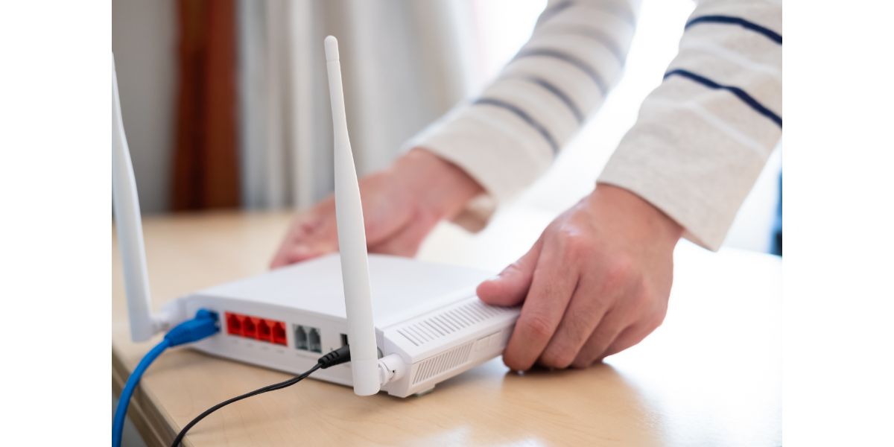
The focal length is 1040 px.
Input: Looking at this photo, is the white antenna at <352, 242> or the cable plug at <193, 328> farther from where the picture was taken? Format: JSON
Output: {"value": "cable plug"}
Input: Quick one: is the white antenna at <352, 242> under 3 cm wide? Format: JSON
Output: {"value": true}
Input: So how long's the white antenna at <352, 242> in cm? Format: JSON
Output: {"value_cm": 17}
Input: Does the cable plug at <193, 328> measure less than 3 cm from side to side? Format: JSON
Output: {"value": true}
